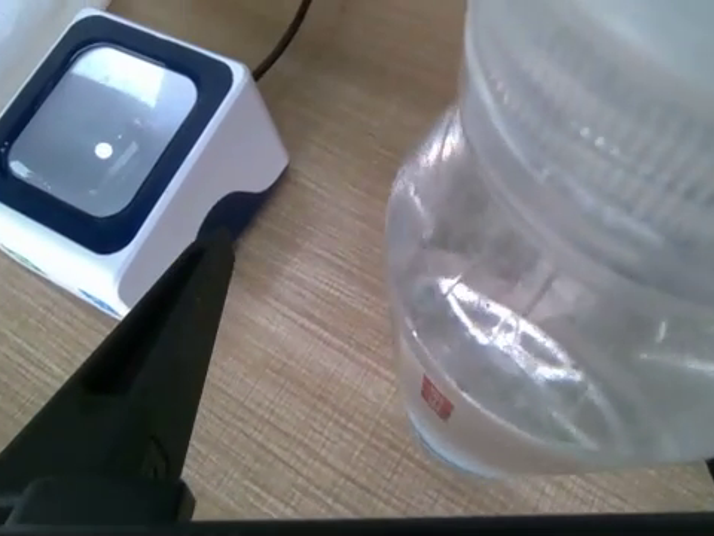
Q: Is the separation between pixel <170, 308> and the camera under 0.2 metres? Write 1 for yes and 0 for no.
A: 1
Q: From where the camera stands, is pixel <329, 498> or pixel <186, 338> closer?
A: Pixel <186, 338> is nearer.
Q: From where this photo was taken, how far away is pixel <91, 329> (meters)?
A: 0.231 metres.
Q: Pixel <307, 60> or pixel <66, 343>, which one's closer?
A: The closer one is pixel <66, 343>.
